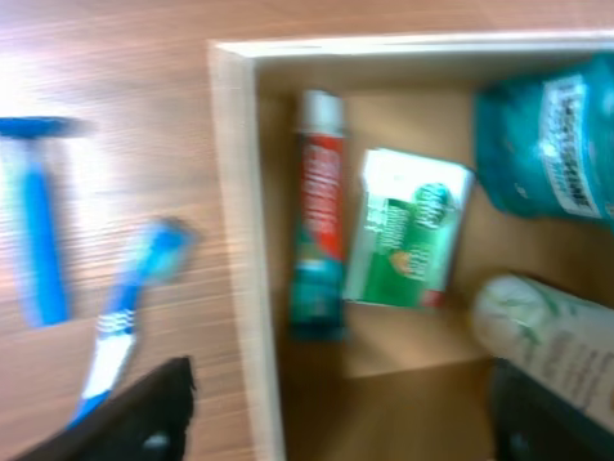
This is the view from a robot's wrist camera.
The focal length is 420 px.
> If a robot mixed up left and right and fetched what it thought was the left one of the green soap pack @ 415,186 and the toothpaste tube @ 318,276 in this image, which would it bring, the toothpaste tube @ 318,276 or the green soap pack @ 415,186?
The green soap pack.
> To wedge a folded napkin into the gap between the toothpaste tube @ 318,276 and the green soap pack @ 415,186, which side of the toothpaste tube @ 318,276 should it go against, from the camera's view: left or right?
Right.
